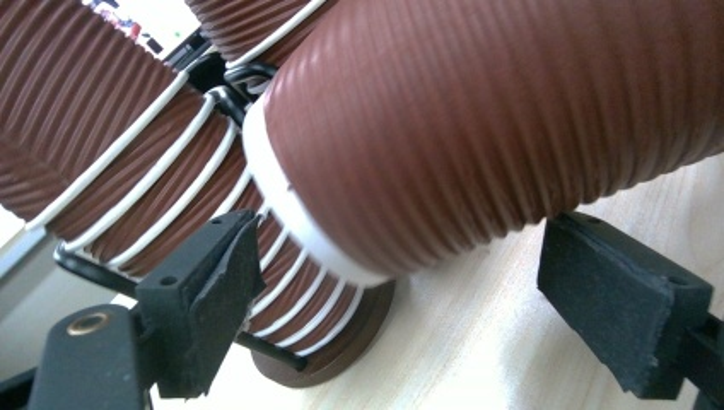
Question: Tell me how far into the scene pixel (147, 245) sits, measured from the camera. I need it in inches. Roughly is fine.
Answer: 5 in.

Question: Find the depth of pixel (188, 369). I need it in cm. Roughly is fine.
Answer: 7 cm.

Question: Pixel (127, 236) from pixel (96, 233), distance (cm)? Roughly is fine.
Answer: 1 cm.

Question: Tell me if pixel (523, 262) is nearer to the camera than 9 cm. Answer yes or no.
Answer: No.

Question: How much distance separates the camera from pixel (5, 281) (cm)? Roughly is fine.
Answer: 130 cm.

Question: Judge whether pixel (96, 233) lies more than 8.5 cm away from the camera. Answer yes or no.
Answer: Yes.

